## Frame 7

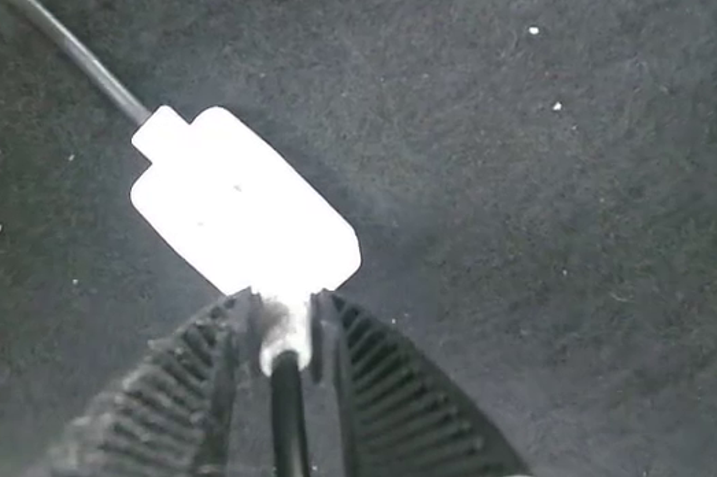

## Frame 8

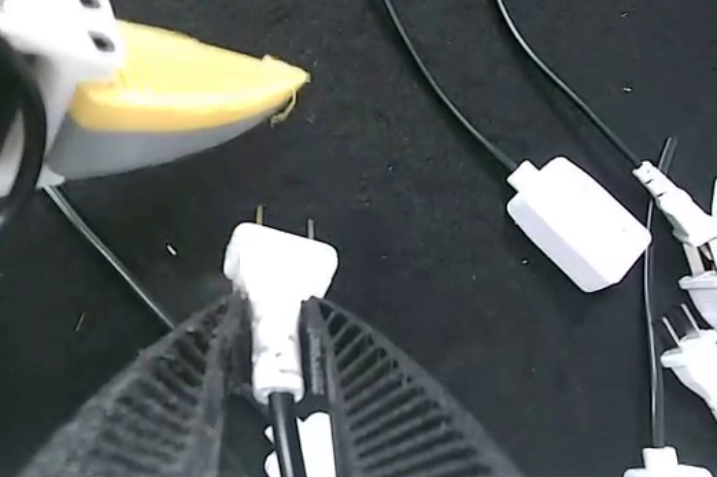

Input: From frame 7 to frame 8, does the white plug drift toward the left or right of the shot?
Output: right
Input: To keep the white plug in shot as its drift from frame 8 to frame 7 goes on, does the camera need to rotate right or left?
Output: left
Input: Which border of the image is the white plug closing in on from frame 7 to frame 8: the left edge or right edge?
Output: right edge
